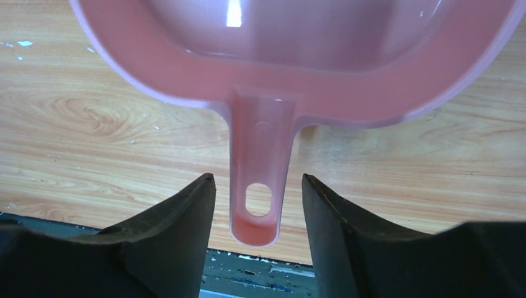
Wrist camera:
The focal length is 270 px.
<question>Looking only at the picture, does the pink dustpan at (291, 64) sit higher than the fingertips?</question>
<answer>Yes.</answer>
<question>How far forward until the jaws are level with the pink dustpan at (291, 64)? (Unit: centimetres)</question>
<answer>2.5 cm.</answer>
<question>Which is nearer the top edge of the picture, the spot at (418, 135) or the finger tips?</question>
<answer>The spot at (418, 135).</answer>
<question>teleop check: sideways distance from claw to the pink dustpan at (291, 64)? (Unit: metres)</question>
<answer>Right: 0.020 m.</answer>
